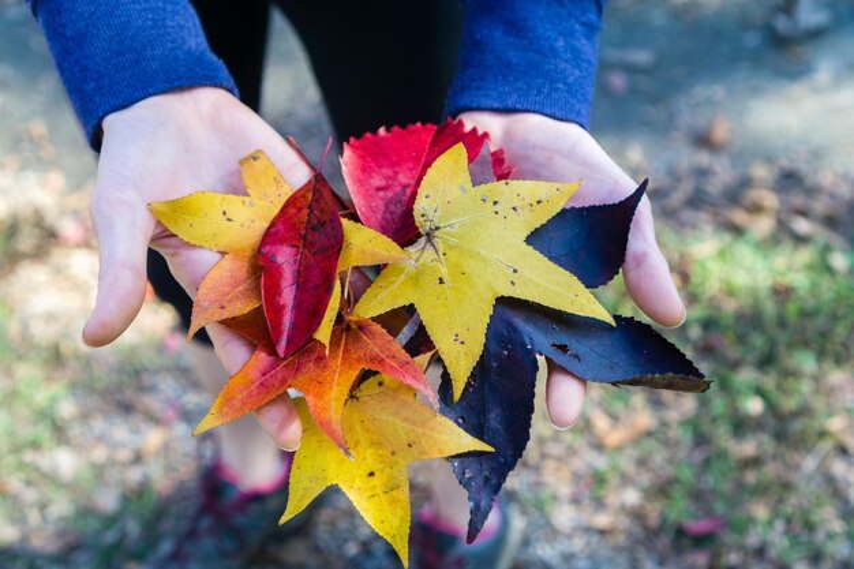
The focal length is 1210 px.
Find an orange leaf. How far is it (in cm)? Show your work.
Location: (318, 375)
Endpoints: (198, 425), (405, 354)
Size in pixels = √((405 - 198)² + (425 - 354)²) = 219 px
Actual size ≈ 9.3 cm
Depth = focal length × actual size / size in pixels = 1210 × 9.3 / 219 = 51.4 cm
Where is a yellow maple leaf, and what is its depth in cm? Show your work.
Location: (475, 259)
Endpoints: (423, 319), (543, 183)
Size in pixels = √((543 - 423)² + (319 - 183)²) = 181 px
Actual size ≈ 7.9 cm
Depth = focal length × actual size / size in pixels = 1210 × 7.9 / 181 = 52.8 cm
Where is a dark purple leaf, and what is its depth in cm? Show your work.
Location: (560, 343)
Endpoints: (469, 539), (644, 182)
Size in pixels = √((644 - 469)² + (539 - 182)²) = 398 px
Actual size ≈ 17.5 cm
Depth = focal length × actual size / size in pixels = 1210 × 17.5 / 398 = 53.2 cm
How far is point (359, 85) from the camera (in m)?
0.717
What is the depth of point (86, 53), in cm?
61.2
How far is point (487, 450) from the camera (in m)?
0.512
